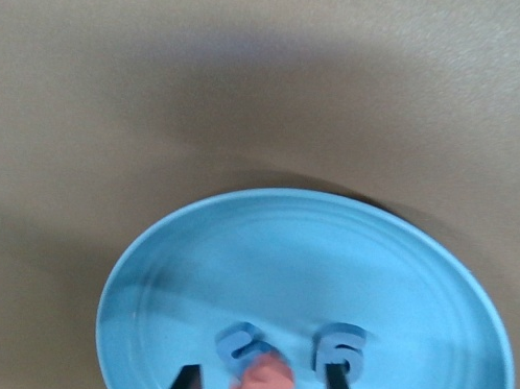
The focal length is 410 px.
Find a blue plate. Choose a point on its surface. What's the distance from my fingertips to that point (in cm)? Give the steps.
Where the fingertips would meet: pixel (263, 382), depth ≈ 16.4 cm
Blue plate: pixel (290, 262), depth ≈ 18.9 cm
Ahead = object depth − fingertip depth = 18.9 − 16.4 = 2.5 cm
Right of the fingertips ≈ 1.1 cm
Down from the fingertips ≈ -4.7 cm
Distance = √(ahead² + right² + down²) = √(2.5² + 1.1² + (-4.7)²) = 5.4 cm
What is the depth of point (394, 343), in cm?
19.7
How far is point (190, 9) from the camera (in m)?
0.159
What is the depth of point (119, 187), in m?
0.195
